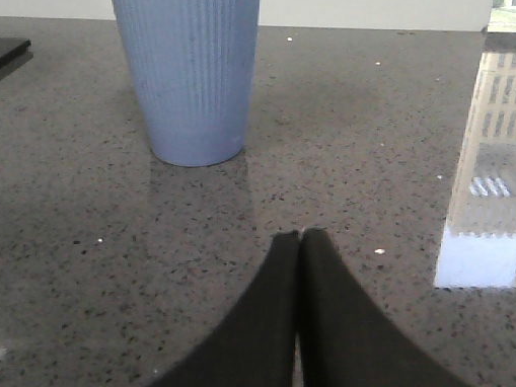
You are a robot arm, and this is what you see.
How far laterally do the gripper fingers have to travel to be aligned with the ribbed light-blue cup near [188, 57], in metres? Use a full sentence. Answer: Measured left/right from the fingertips, the ribbed light-blue cup near [188, 57] sits 0.057 metres left.
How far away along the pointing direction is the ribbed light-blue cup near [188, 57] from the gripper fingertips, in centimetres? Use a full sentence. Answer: Counting only the direction the gripper points, the ribbed light-blue cup near [188, 57] is ahead of the jaw tips by 14.8 centimetres.
